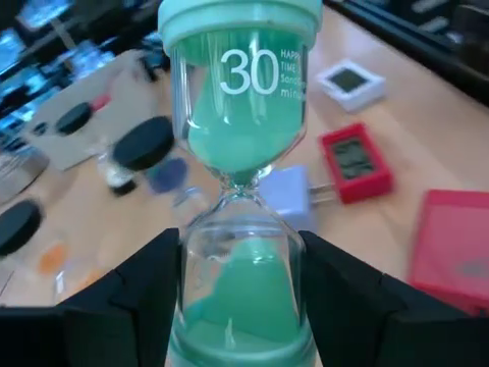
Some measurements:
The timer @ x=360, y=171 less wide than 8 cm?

yes

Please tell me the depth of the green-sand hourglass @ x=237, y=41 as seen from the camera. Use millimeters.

around 84 mm

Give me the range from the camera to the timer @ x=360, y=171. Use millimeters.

around 224 mm

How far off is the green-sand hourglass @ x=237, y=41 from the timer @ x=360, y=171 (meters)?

around 0.172 m

